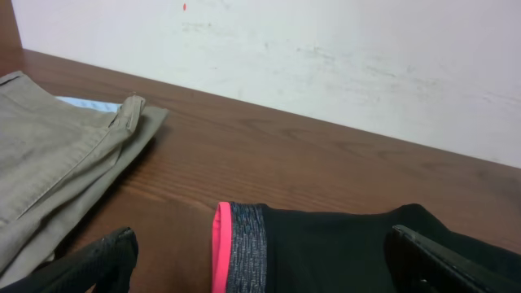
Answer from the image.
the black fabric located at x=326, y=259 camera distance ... 29.1 centimeters
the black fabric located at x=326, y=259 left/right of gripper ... right
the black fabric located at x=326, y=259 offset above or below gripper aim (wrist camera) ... 16.7 centimeters down
